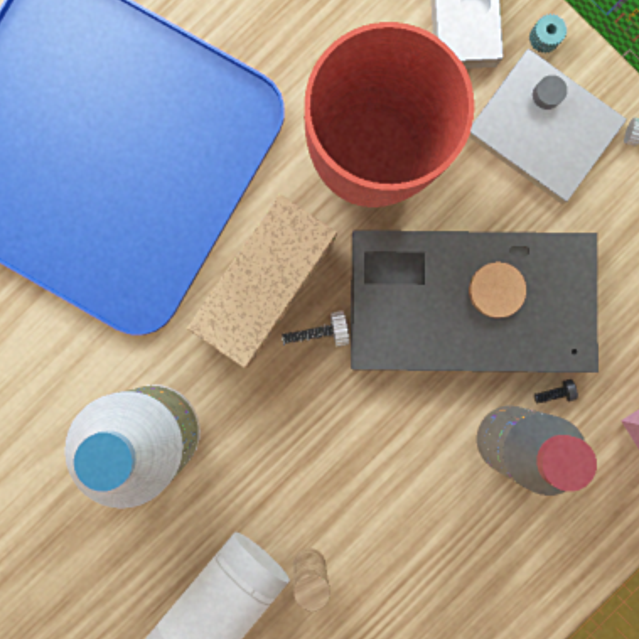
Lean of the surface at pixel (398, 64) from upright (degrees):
3
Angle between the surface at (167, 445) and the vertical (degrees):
27
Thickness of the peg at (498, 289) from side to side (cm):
4
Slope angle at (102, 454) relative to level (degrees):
0
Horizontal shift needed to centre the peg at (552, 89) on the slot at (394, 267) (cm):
16
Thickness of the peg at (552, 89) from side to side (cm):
2
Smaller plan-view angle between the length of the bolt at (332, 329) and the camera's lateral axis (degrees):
10
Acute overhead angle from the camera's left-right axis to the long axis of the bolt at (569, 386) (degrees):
14
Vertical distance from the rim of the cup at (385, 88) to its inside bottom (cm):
15
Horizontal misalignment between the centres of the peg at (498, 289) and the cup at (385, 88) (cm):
13
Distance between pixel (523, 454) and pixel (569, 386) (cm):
12
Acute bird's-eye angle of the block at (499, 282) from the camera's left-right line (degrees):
1
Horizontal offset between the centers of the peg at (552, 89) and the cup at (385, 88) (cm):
13
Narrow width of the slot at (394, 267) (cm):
2
